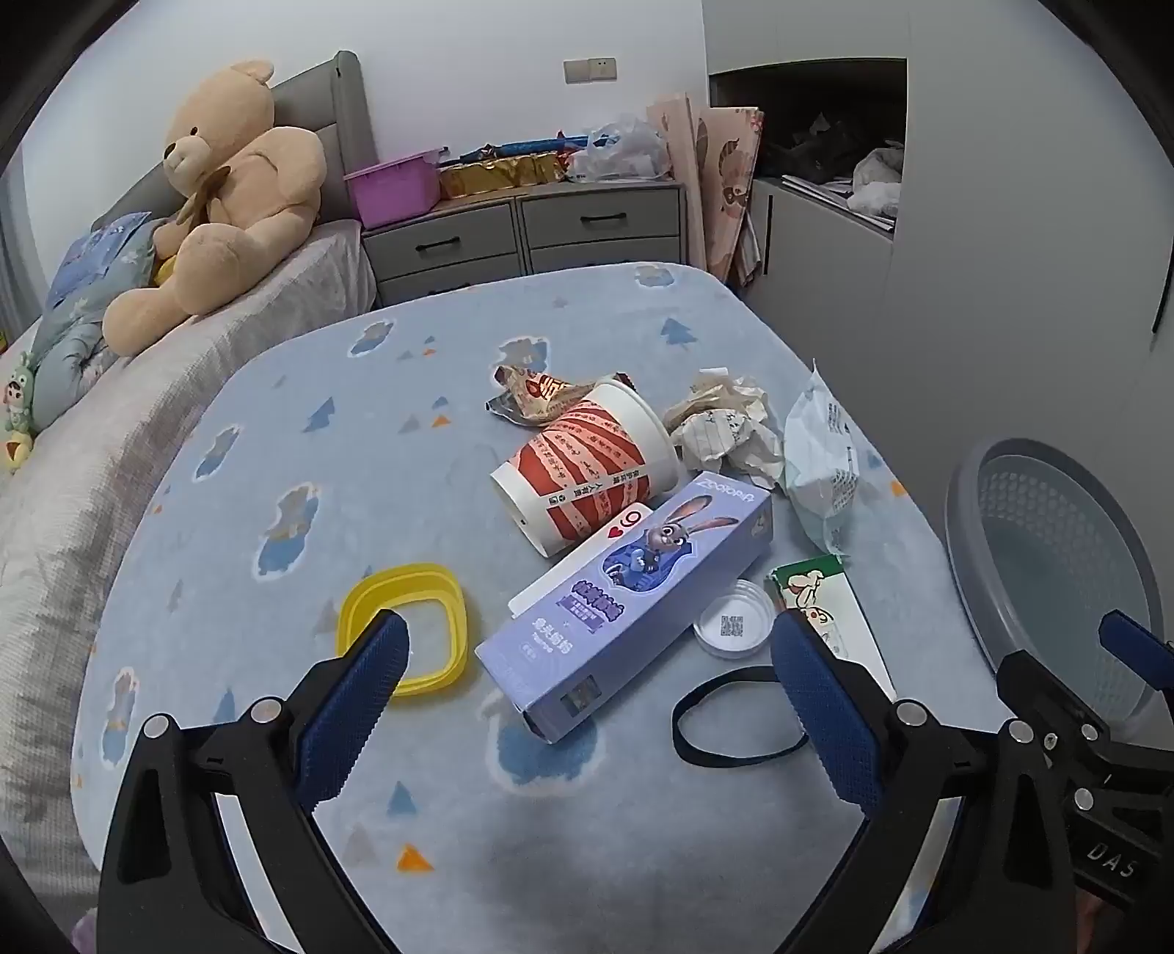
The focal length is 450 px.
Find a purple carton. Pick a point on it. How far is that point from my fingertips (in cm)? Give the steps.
Where the fingertips would meet: pixel (588, 618), depth ~ 13.1 cm
Purple carton: pixel (572, 650), depth ~ 16.6 cm
Ahead = object depth - fingertip depth = 16.6 - 13.1 = 3.5 cm
Right of the fingertips ~ -0.6 cm
Down from the fingertips ~ 2.2 cm
Straight-line distance = sqrt(ahead**2 + right**2 + down**2) = sqrt(3.5**2 + (-0.6)**2 + 2.2**2) = 4.2 cm
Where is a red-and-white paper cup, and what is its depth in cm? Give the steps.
Position in the image: (609, 455)
Edge pixels: (558, 419), (613, 516)
Size in pixels = sqrt((613 - 558)**2 + (516 - 419)**2) = 112 px
Actual size ~ 5.6 cm
Depth = focal length * actual size / size in pixels = 450 * 5.6 / 112 = 22.5 cm
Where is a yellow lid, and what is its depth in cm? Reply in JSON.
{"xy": [393, 588], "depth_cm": 22.7}
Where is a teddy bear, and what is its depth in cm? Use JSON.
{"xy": [266, 187], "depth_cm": 72.2}
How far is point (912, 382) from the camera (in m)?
0.623
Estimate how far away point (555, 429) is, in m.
0.224
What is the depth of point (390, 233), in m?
1.017
